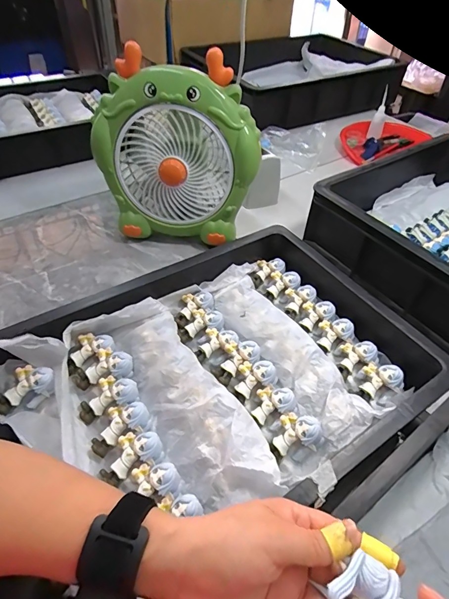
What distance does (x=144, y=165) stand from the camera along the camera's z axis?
24.43 inches

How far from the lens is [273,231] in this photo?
0.532 metres

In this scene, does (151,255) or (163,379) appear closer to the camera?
(163,379)

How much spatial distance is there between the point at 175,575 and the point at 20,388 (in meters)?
0.278

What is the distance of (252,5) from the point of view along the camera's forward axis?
106.6 centimetres

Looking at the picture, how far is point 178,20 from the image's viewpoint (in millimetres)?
1007

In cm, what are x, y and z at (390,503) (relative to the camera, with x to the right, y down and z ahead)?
(16.7, 20.4, 36.0)

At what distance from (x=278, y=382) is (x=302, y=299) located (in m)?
0.129

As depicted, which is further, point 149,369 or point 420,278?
point 420,278

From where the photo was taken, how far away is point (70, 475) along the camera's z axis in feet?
0.805

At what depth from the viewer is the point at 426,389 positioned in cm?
35.9

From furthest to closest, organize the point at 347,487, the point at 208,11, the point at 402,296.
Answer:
the point at 208,11 → the point at 402,296 → the point at 347,487

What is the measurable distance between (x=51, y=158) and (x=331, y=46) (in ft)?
3.264

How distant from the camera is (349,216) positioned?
53.2 cm

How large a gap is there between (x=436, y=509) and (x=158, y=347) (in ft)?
1.091

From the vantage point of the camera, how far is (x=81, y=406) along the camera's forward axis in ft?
1.300

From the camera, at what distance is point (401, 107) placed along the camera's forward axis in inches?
86.56

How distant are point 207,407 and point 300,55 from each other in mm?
1355

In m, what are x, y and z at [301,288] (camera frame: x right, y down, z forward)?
(0.106, -0.015, 0.494)

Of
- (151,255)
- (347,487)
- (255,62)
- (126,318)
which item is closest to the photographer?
(347,487)

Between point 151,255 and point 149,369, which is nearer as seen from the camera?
point 149,369

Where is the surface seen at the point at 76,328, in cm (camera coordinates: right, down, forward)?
(-17.3, 3.4, 41.9)

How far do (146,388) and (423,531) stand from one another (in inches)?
12.24
